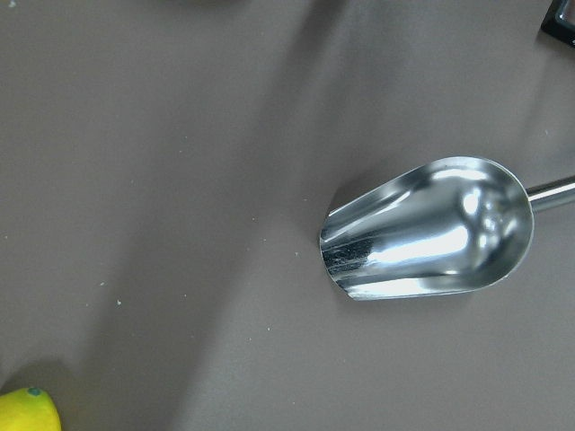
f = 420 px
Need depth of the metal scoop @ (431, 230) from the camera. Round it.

30 centimetres.

